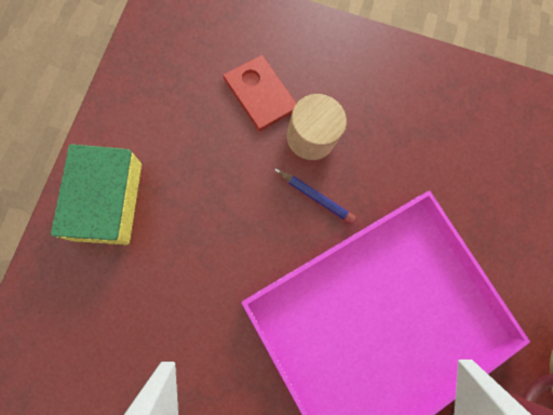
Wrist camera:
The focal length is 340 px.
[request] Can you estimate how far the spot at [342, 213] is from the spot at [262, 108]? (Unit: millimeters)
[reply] 143
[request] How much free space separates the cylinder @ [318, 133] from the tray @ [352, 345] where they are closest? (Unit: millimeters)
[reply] 89
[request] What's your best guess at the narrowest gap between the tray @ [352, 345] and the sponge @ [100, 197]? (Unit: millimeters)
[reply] 125
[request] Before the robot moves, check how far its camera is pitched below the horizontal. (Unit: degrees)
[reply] 76
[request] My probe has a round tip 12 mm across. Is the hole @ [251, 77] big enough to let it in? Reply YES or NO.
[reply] YES.
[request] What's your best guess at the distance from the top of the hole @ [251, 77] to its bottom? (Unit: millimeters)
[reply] 7
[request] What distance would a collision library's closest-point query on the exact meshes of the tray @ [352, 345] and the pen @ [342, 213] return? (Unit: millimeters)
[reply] 11
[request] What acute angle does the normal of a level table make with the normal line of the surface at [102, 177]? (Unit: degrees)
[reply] 0
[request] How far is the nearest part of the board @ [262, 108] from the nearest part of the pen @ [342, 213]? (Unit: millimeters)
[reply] 48
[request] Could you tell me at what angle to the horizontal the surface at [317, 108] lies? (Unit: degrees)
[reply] 0
